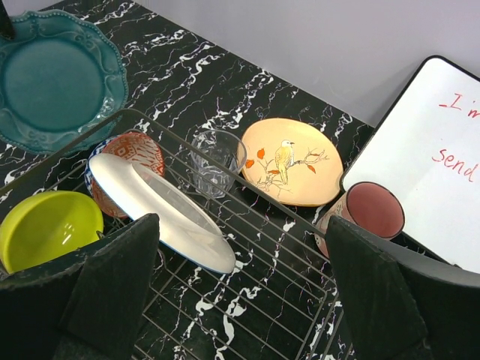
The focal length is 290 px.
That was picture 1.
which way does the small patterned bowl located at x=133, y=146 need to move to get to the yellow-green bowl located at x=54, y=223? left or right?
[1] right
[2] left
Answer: [2] left
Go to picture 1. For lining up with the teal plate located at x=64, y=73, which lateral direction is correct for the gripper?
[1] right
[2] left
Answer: [2] left
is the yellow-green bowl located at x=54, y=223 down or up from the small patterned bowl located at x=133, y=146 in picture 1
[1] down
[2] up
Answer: [1] down
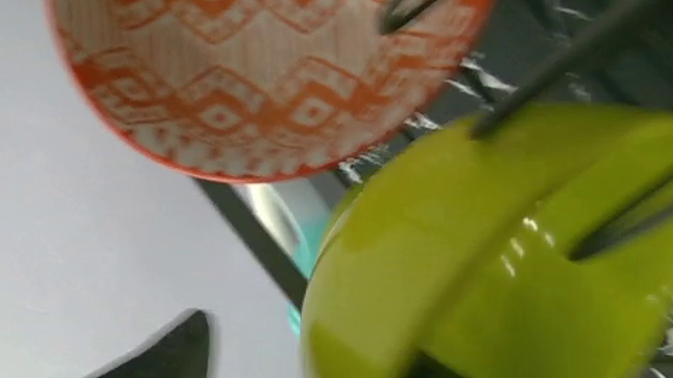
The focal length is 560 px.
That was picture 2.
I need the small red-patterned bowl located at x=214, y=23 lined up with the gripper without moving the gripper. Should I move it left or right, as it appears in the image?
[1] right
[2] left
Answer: [1] right
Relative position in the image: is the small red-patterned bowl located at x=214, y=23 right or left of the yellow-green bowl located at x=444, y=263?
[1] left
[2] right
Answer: [1] left
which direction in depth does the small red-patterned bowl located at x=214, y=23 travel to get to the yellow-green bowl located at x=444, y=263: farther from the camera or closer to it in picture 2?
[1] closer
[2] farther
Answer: [1] closer
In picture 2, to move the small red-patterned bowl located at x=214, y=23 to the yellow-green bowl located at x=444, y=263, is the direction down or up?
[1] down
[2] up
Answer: [1] down
